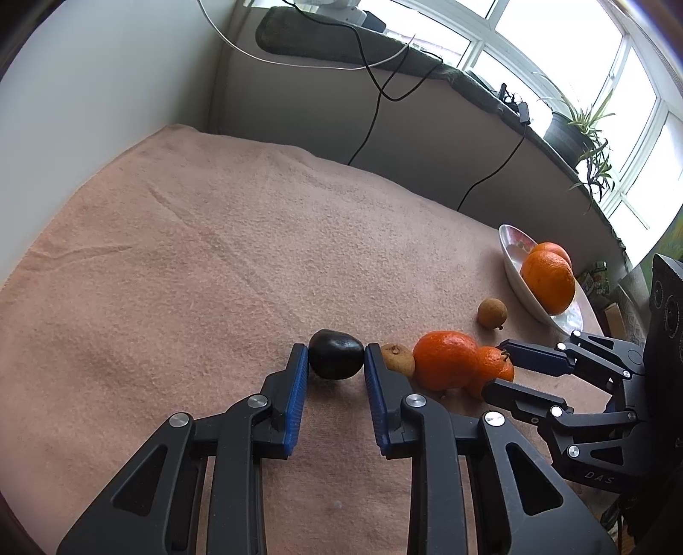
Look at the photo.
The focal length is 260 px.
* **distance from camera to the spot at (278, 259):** 168 mm
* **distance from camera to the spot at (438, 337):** 133 mm
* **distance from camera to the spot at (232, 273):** 148 mm
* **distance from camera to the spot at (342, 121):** 366 mm
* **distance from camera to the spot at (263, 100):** 339 mm
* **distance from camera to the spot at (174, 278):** 132 mm
